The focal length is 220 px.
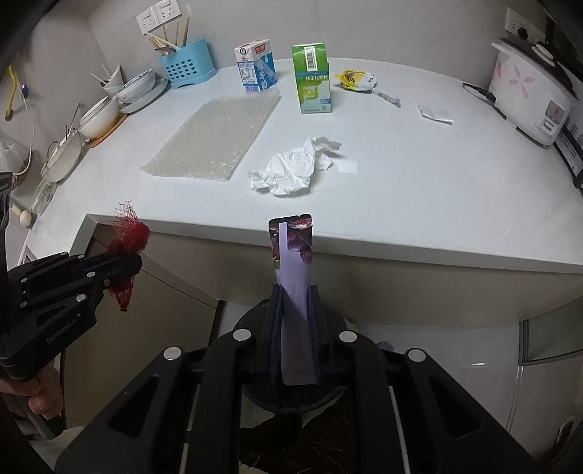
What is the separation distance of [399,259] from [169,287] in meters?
0.667

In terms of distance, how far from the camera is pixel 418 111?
299 mm

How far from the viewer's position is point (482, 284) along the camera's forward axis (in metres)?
0.290

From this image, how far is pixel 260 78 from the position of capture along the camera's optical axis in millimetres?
348

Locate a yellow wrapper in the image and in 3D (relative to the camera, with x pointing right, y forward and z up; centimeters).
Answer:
(355, 80), at (11.5, 35.4, 30.8)

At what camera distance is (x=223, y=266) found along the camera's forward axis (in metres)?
0.437

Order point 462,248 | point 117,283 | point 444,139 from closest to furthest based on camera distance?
point 117,283 < point 462,248 < point 444,139

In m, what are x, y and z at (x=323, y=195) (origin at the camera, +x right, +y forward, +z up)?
(0.027, 0.232, 0.043)

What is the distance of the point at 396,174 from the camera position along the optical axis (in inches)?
9.31

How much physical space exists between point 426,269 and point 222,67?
732 mm

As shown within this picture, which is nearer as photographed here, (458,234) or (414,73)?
(458,234)

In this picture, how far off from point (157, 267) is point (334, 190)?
57.0cm

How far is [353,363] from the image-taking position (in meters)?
0.063

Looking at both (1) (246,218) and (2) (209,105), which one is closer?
(1) (246,218)

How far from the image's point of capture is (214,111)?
0.351 metres

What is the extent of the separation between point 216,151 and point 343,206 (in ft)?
0.648

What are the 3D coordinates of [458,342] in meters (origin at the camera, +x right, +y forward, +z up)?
(0.766, 0.778, -0.498)

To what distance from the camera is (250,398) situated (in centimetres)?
40.0

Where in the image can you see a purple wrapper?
(293, 255)
